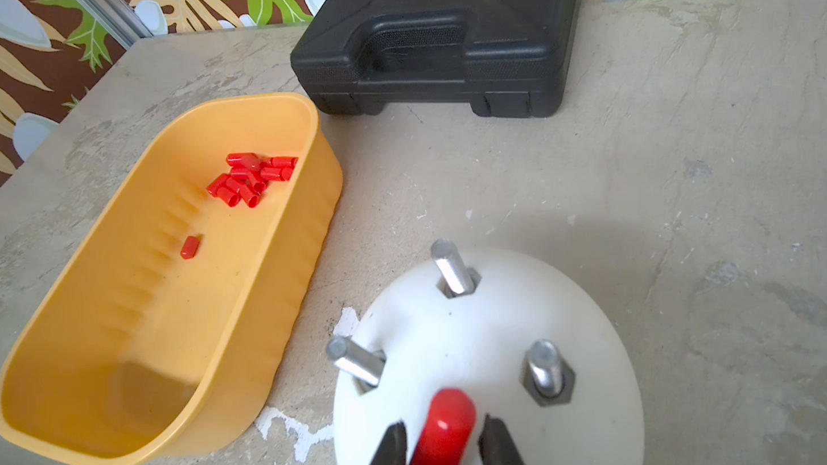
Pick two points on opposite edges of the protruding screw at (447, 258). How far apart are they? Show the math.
True span: about 2.0 cm
Opposite edges: (437, 239), (466, 293)
Span in the image = sqrt((466 - 437)^2 + (293 - 239)^2) = 61 px
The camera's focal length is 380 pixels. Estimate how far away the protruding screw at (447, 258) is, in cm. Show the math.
Distance = focal length * true span / span in the image = 380 * 2.0 / 61 = 12.5 cm
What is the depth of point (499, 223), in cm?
27.0
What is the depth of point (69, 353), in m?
0.260
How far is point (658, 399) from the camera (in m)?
0.195
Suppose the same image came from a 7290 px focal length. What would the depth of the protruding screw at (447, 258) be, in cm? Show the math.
Distance = focal length * true span / span in the image = 7290 * 2.0 / 61 = 239.0 cm
